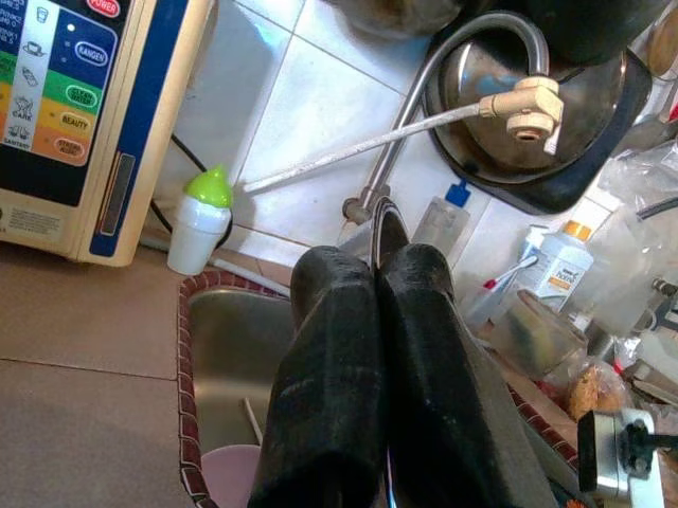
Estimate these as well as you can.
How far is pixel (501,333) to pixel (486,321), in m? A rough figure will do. About 0.04 metres.
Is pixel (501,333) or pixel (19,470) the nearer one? Pixel (19,470) is the nearer one.
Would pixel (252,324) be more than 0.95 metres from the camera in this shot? no
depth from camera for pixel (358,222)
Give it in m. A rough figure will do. Pixel (358,222) sits about 0.59 metres away.
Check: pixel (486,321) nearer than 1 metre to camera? yes
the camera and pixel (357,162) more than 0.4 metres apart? yes
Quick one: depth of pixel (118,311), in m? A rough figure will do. I'd say 0.34 metres.
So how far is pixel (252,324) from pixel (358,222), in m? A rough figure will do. Estimated: 0.20 metres.
